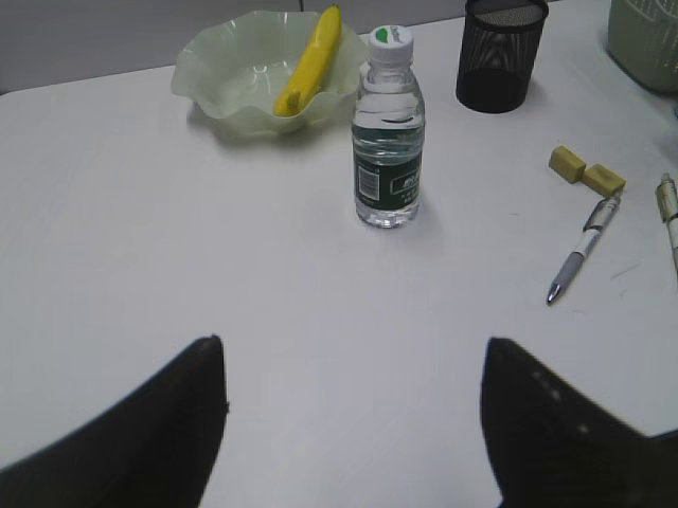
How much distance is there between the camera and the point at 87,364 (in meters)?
0.39

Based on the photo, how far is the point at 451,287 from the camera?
420mm

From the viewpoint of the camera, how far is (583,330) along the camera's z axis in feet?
1.27

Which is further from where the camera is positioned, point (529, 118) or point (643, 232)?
point (529, 118)

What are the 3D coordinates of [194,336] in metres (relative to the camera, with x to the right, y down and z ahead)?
(-0.111, 0.077, 0.402)

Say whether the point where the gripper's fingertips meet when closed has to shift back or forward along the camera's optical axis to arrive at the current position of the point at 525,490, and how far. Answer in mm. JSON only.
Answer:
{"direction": "back", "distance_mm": 25}

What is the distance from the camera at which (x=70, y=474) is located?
6.7cm

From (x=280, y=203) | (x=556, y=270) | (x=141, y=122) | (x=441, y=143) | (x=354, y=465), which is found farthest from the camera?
(x=141, y=122)

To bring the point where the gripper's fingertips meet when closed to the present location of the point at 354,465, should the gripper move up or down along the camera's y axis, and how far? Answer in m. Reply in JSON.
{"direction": "down", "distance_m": 0.111}

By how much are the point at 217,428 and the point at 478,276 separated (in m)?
0.34

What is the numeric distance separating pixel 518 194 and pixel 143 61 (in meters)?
0.48

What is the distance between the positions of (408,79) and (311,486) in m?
0.28

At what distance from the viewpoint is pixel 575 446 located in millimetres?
76

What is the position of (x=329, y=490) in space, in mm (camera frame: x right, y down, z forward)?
(-6, 158, 324)

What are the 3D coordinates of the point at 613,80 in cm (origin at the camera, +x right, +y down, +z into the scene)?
(31.2, -17.6, 59.8)

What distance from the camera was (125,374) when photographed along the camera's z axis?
383 mm

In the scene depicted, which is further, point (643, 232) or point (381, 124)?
point (643, 232)

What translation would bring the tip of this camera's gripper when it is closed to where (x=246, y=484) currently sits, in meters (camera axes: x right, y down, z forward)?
(-0.061, 0.121, 0.209)

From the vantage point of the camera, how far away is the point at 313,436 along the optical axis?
0.35 meters

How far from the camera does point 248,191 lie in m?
0.51

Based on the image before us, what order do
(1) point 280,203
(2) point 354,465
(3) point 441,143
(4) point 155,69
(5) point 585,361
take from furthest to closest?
1. (4) point 155,69
2. (3) point 441,143
3. (1) point 280,203
4. (5) point 585,361
5. (2) point 354,465

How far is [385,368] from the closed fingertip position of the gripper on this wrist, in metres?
0.27

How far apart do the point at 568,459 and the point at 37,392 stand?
399 mm

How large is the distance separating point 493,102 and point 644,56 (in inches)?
6.74

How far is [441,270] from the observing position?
43.2 cm

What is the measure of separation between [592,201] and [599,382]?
0.594 ft

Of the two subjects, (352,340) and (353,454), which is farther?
(352,340)
